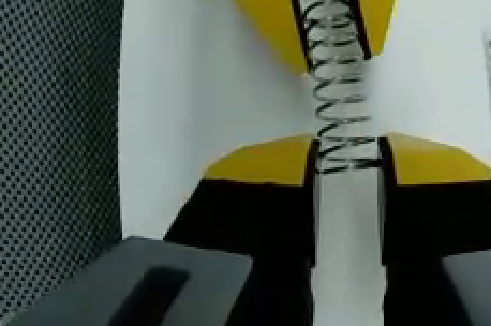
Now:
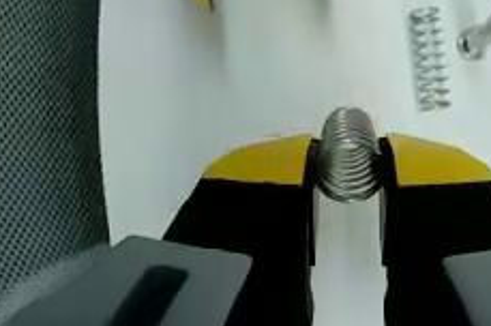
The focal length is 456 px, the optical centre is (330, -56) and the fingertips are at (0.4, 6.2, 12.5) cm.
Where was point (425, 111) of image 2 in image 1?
out of view
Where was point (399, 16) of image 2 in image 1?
[478, 41]
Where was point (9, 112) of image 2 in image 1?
[16, 119]
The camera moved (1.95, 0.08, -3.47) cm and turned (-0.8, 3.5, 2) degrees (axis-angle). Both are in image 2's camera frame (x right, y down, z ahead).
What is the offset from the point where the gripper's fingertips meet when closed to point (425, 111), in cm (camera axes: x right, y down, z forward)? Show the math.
Match in image 1: out of view, so can't triangulate
Depth by eye ≈ 21.0 cm
Right of the camera ≈ 4.7 cm
Down from the camera ≈ 8.2 cm
Offset = (right, down, depth) - fingertips = (4.7, 8.2, 21.0) - (0.4, 6.2, 12.5) = (4.3, 2.0, 8.5) cm
Between the fingers? no
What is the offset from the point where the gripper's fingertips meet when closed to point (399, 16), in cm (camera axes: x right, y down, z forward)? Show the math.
Match in image 1: (478, 41)
Lens distortion: too large to triangulate
Depth by eye ≈ 23.2 cm
Right of the camera = (x - centre x) · depth / focal length = (399 - 330) · 23.2 / 456 = 3.5 cm
Down from the camera = (y - centre y) · depth / focal length = (16 - (-56)) · 23.2 / 456 = 3.7 cm
Offset = (right, down, depth) - fingertips = (3.5, 3.7, 23.2) - (0.4, 6.2, 12.5) = (3.1, -2.5, 10.7) cm
Between the fingers? no
